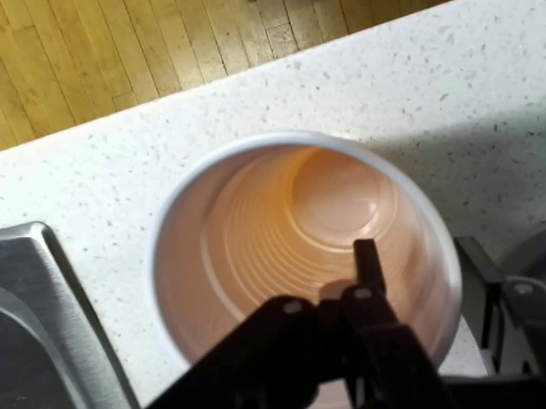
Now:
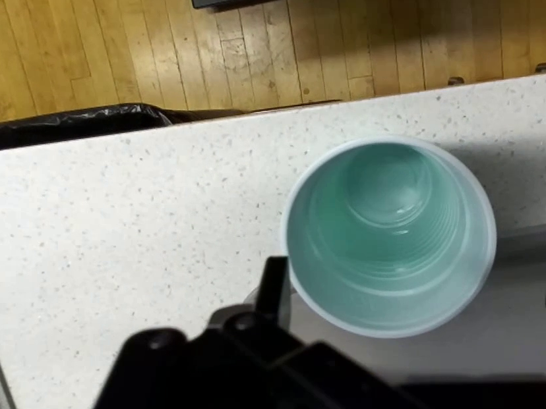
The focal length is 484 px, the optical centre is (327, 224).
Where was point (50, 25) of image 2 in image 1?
[84, 43]
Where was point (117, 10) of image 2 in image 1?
[152, 15]
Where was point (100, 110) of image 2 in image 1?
hidden
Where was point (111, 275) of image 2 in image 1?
hidden
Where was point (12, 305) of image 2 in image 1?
[149, 325]
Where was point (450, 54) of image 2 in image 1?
hidden
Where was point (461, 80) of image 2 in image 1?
hidden
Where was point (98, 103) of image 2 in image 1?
hidden
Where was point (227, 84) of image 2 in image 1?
hidden
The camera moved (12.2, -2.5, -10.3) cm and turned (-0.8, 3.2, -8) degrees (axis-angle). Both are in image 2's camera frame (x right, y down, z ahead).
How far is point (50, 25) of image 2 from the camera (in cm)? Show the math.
Same point in image 1: (84, 43)
Lens distortion: small
With the camera's turn undone = (84, 43) rotated by (0.8, -3.2, 8) degrees = (77, -5)
Disparity in y = -5 - 25 = -30 px
Pixels from centre = -5 - 224 = -229 px
Depth = (focal length · move down - pixels from centre · move ahead) / disparity = (484 · (-2.5) - (-229) · (-10.3)) / (-30) = (-1210 - 2358.7) / (-30) = -3568.7 / (-30) = 119.0 cm
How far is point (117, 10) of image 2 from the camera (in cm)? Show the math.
Same point in image 1: (152, 15)
Lens distortion: small
With the camera's turn undone = (152, 15) rotated by (0.8, -3.2, 8) degrees = (152, -22)
Disparity in x = 152 - 117 = 35 px
Pixels from centre = 152 - 327 = -175 px
Depth = (focal length · move right - pixels from centre · move ahead) / disparity = (484 · 12.2 - (-175) · (-10.3)) / 35 = (5904.8 - 1802.5) / 35 = 4102.3 / 35 = 117.2 cm
